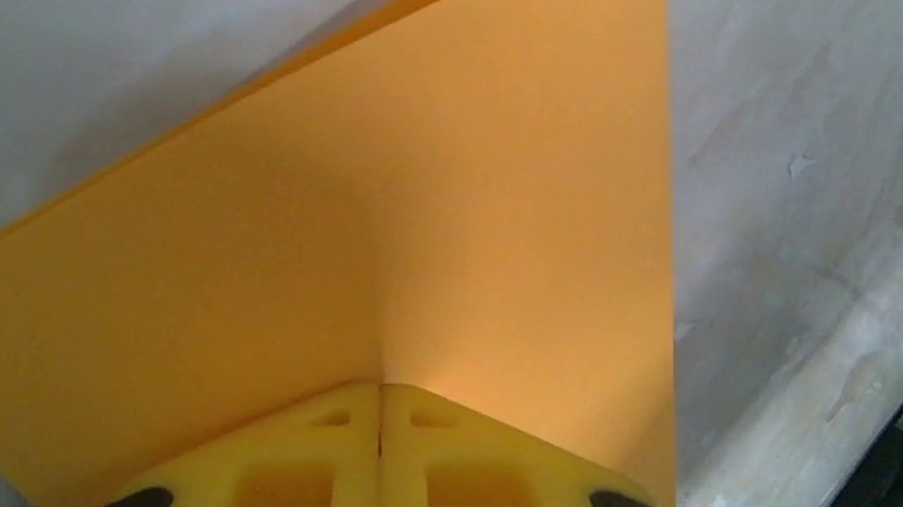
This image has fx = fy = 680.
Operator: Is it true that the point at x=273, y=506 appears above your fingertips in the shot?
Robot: No.
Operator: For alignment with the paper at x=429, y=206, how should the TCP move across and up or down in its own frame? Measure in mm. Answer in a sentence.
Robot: You'd move 6 mm right and 30 mm up.
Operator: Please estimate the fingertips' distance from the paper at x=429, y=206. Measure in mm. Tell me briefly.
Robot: 32 mm away.
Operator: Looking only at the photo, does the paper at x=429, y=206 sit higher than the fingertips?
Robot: Yes.
